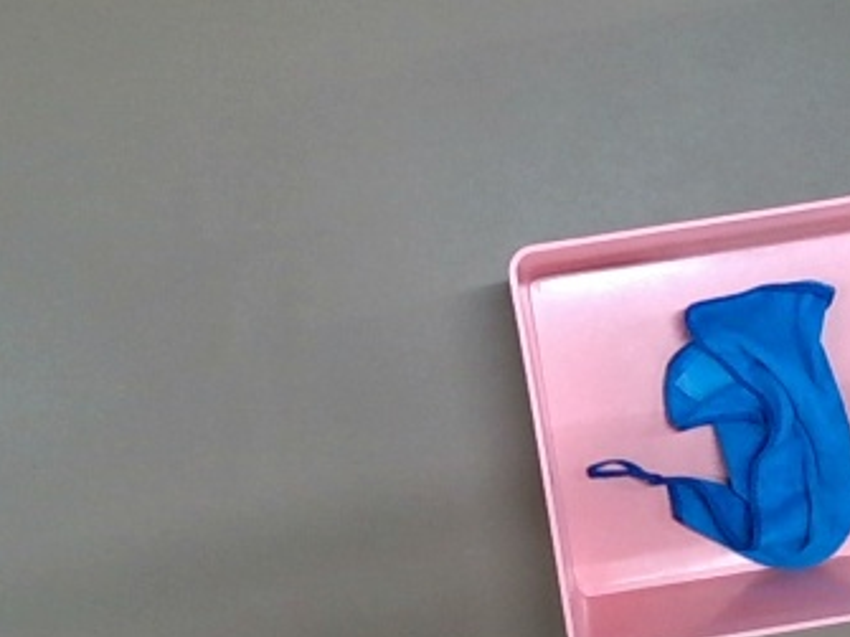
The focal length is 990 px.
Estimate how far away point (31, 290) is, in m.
0.646
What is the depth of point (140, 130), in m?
0.637
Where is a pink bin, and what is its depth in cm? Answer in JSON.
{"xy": [546, 455], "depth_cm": 57.8}
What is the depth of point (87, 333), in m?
0.648
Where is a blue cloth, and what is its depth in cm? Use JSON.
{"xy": [775, 425], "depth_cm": 62.5}
